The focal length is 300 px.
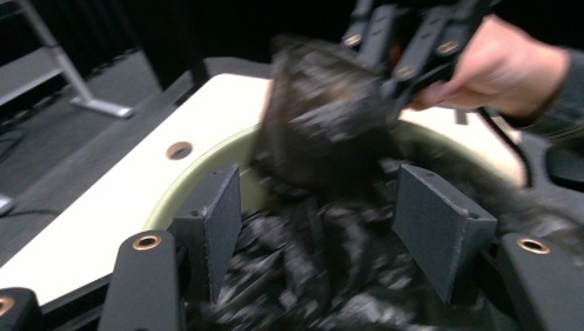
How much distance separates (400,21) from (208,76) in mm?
1688

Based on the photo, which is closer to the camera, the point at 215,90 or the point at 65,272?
the point at 65,272

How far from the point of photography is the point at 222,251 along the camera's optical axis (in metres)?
0.08

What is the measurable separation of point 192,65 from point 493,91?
160.9cm

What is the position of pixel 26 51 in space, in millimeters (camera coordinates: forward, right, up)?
(1674, -1489, 638)

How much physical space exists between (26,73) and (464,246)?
221.8 cm

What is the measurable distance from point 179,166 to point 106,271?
7.13 inches

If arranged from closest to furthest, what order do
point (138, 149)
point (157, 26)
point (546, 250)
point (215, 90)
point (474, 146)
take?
1. point (546, 250)
2. point (474, 146)
3. point (138, 149)
4. point (215, 90)
5. point (157, 26)

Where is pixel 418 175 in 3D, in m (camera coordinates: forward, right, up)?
(0.091, 0.039, -0.003)

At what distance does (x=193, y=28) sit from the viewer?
4.850ft

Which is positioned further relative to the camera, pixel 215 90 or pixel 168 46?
pixel 168 46

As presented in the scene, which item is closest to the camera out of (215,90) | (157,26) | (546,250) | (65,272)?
(546,250)

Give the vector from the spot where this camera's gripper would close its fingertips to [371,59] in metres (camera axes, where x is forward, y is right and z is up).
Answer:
(0.050, 0.033, 0.064)

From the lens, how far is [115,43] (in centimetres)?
220.3

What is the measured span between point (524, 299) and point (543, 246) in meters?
0.02

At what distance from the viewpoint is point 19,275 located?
37.2 centimetres

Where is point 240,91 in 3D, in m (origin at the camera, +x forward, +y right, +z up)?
(0.624, -0.105, 0.153)

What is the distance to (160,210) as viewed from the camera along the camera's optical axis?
17.8cm

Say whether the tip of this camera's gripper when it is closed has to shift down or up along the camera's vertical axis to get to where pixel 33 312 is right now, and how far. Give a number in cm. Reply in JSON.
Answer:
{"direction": "down", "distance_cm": 1.9}

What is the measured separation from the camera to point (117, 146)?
1563mm

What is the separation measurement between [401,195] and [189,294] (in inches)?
2.78

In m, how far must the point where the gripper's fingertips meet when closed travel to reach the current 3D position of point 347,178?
0.05

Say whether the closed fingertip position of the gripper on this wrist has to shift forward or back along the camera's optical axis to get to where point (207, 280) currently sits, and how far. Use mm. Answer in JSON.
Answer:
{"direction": "back", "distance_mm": 40}

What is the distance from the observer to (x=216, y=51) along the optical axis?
1621 millimetres

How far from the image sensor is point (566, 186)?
0.40 metres

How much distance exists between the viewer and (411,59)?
0.508ft
